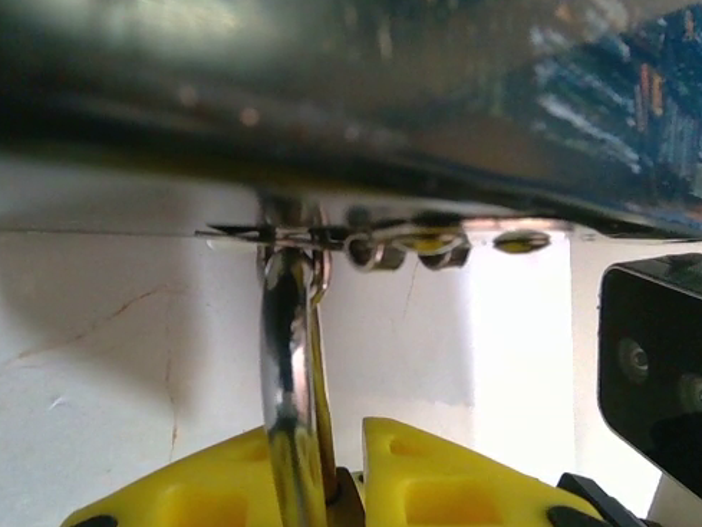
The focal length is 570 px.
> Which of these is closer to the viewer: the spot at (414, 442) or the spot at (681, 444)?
The spot at (414, 442)
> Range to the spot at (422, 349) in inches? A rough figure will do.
10 in
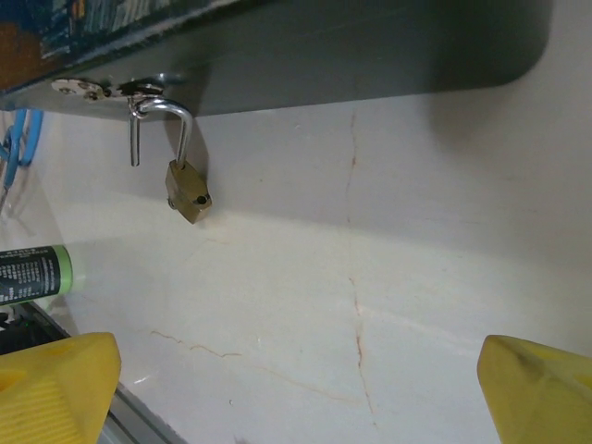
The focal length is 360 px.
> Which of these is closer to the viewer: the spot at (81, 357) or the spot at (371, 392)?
The spot at (81, 357)
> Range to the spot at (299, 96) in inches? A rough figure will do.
5 in
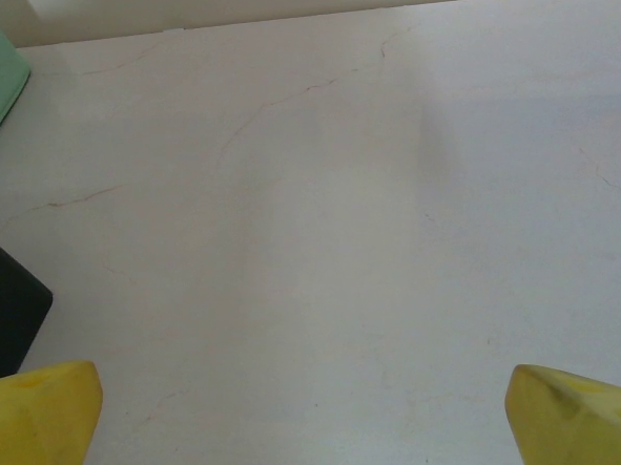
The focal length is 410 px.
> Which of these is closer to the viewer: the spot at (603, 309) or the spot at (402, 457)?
The spot at (402, 457)
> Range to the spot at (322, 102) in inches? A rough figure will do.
11 in
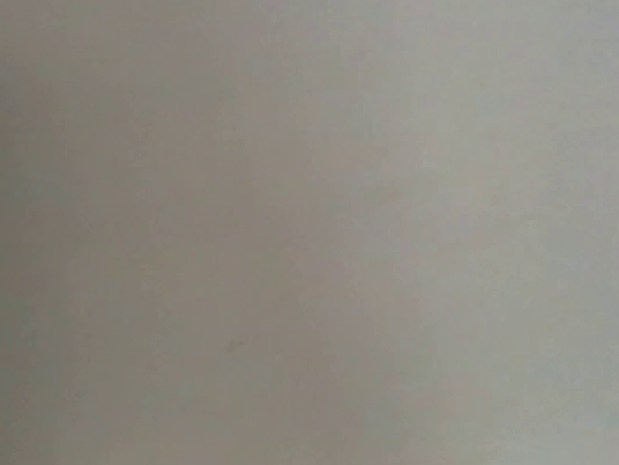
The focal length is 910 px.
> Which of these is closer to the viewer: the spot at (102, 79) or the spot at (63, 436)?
The spot at (63, 436)
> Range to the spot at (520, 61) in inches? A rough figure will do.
10 in
